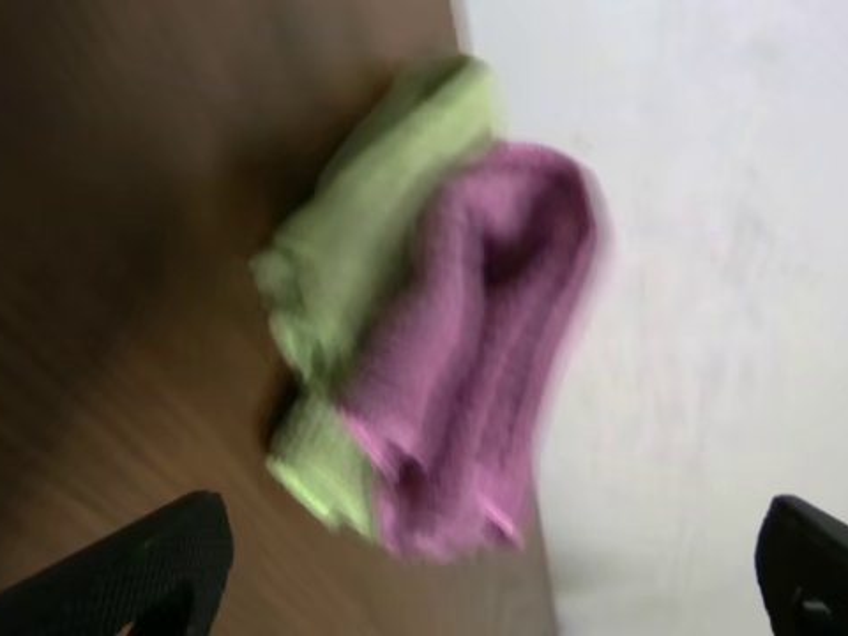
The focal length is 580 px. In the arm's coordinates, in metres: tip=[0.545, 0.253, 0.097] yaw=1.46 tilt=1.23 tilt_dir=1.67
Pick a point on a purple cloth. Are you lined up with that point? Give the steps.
Purple cloth: at (442, 396)
Going straight down, the gripper lands at: (51, 422)
Error right in the picture ≈ 0.078 m
Error up in the picture ≈ -0.014 m, after correcting for the viewing angle (in raw pixels, the point is above the landing spot)
Picture right, in the arm's axes = (cos(yaw), sin(yaw)) = (cos(1.46), sin(1.46)) = (0.111, 0.994)
Picture up, in the arm's axes = (-sin(yaw), cos(yaw)) = (-0.994, 0.111)
Move = error right × picture right + error up × picture up = 0.078 × (0.111, 0.994) + (-0.014) × (-0.994, 0.111) = (0.023, 0.076) m
New position = tip + move = (0.545, 0.253) + (0.023, 0.076) = (0.568, 0.329) m
Distance to move = √(0.023² + 0.076²) = 0.079 m
Lined up (within 0.02 m)? 0.079 ≥ 0.02, so no
